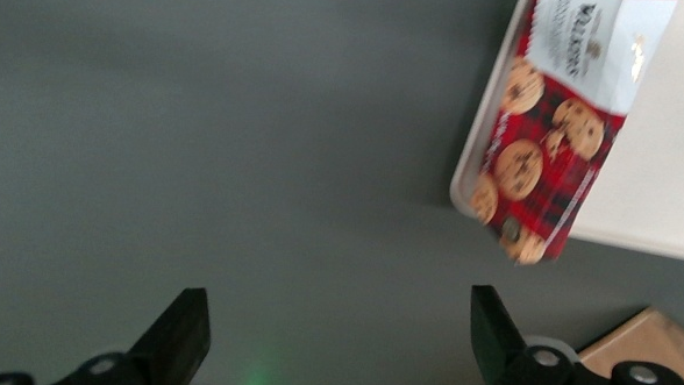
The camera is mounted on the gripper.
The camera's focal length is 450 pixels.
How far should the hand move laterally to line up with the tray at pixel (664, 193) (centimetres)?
right by 29.4

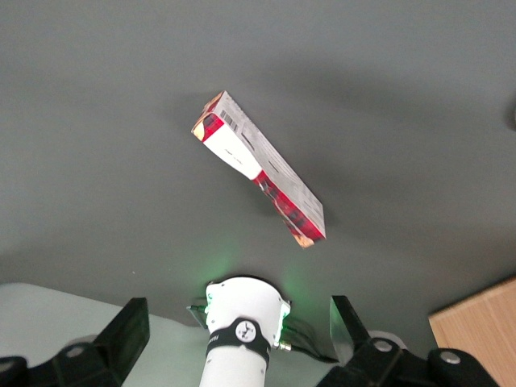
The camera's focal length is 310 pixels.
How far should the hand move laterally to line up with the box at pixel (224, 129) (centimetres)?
left by 2.9

